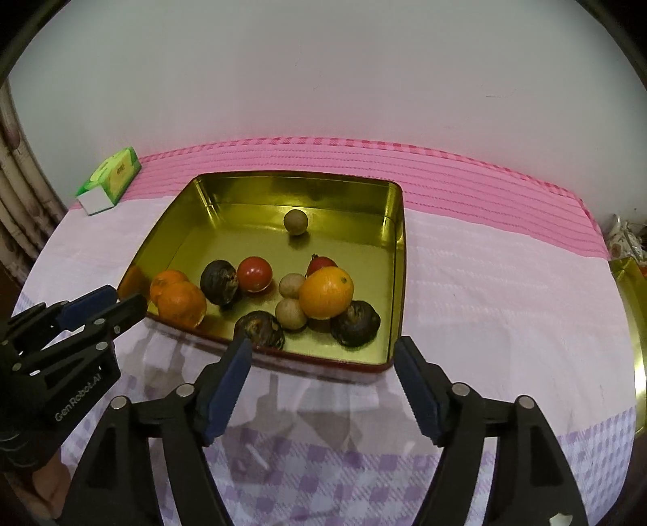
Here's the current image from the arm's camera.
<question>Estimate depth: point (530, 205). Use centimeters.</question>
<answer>approx. 27.1 centimeters</answer>
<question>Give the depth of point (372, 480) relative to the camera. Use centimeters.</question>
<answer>approx. 12.8 centimeters</answer>
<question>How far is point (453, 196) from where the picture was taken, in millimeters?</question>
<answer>approx. 283 millimeters</answer>
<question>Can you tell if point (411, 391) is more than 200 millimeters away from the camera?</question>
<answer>nope</answer>
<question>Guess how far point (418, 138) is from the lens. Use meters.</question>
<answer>approx. 0.336 meters</answer>
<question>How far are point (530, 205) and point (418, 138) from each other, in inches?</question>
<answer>approx. 8.3 inches</answer>
